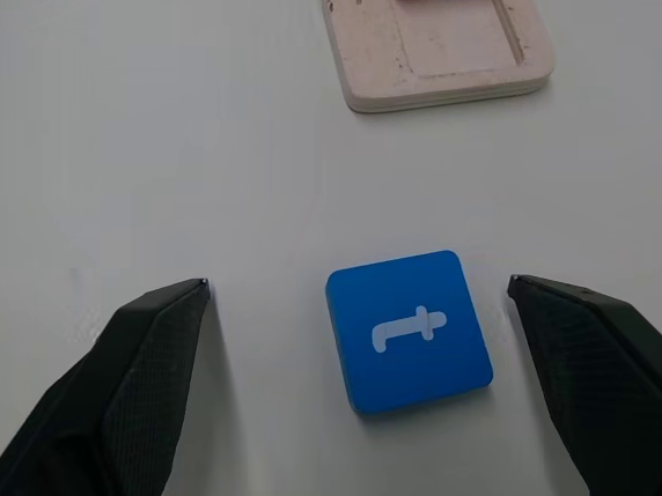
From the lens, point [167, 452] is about 7 cm away.
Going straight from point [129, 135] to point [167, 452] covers 8 cm.
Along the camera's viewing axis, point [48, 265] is 11 cm out.
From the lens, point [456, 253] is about 11 cm away.
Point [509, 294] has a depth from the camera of 11 cm.
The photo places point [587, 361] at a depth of 8 cm.
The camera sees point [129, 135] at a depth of 12 cm.
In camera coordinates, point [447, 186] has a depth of 12 cm.
